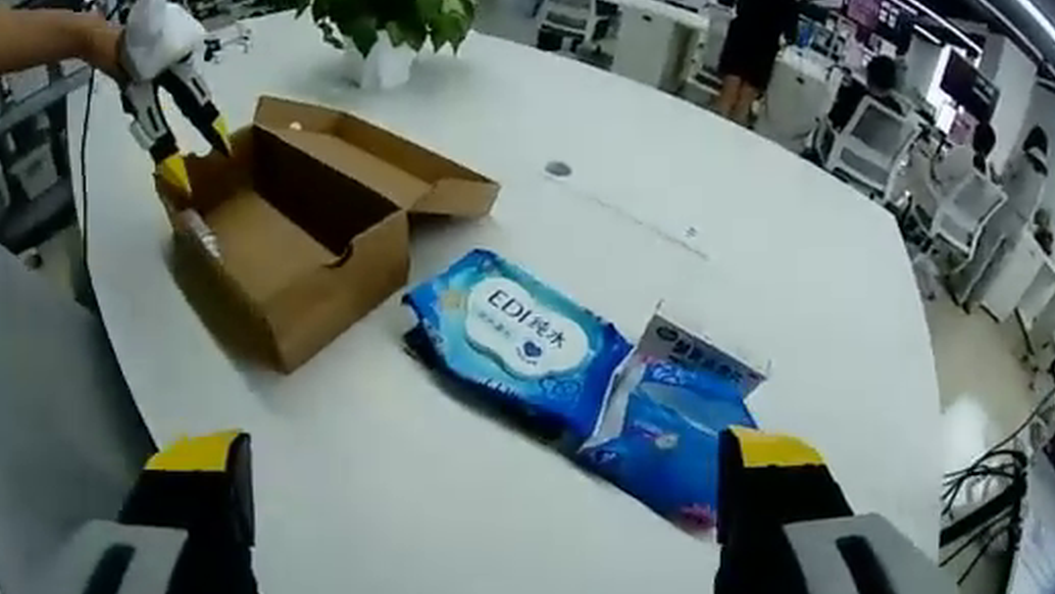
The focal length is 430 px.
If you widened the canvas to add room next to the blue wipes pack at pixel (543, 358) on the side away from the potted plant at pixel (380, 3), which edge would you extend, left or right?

Right

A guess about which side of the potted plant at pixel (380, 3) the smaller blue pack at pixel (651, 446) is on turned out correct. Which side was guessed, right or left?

Right

